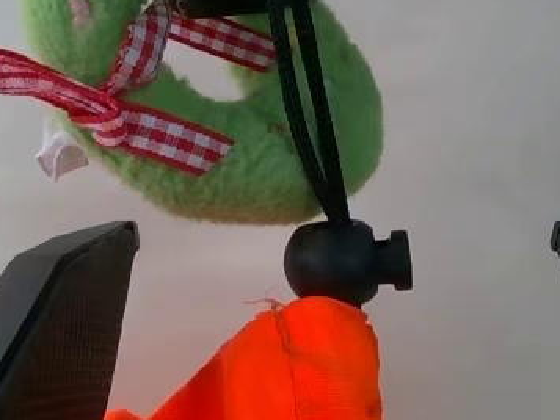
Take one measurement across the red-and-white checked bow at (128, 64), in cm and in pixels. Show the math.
True span: about 2.5 cm
Endpoints: (100, 145), (151, 3)
Span in pixels = sqrt((151 - 100)^2 + (145 - 3)^2) = 151 px
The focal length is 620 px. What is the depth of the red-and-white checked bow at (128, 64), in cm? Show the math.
Depth = focal length * true span / span in pixels = 620 * 2.5 / 151 = 10.3 cm
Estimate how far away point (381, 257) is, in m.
0.108
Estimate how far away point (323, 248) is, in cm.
10.8
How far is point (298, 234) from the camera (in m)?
0.113
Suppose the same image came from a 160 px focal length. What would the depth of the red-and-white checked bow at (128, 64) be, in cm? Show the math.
Depth = focal length * true span / span in pixels = 160 * 2.5 / 151 = 2.6 cm
